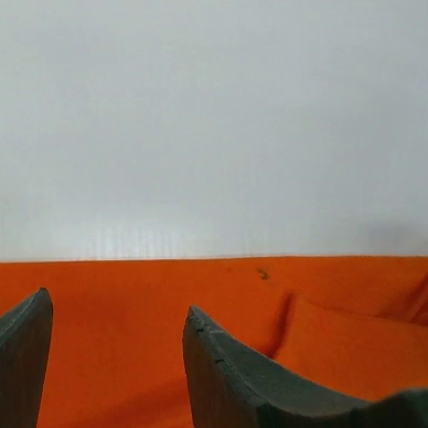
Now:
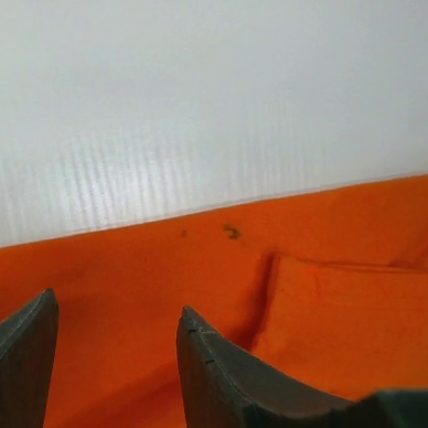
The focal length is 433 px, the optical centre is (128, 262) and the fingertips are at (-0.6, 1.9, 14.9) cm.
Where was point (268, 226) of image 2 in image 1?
[289, 275]
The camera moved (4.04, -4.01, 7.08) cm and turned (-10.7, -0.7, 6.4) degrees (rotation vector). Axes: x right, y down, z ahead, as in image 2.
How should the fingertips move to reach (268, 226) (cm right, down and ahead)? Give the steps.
In image 1: (289, 275)
Lens distortion: small
Corrected for the turn = (289, 275) rotated by (10.7, 0.7, -6.4) degrees = (294, 175)
Parallax in y = 175 - 226 = -51 px
Pixels from centre = 175 - 262 = -87 px
Depth = (focal length * move down - pixels from centre * move ahead) / parallax = (433 * (-4.01) - (-87) * 7.08) / (-51) = (-1736.33 - (-615.96)) / (-51) = -1120.37 / (-51) = 22.0 cm
Right of the camera = (x - centre x) * depth / focal length = (268 - 128) * 22.0 / 433 = 7.1 cm
Down from the camera = (y - centre y) * depth / focal length = (226 - 262) * 22.0 / 433 = -1.8 cm
From the fingertips = (right, down, depth) - fingertips = (7.1, -1.8, 22.0) - (-0.6, 1.9, 14.9) = (7.7, -3.7, 7.1) cm
Between the fingers? no
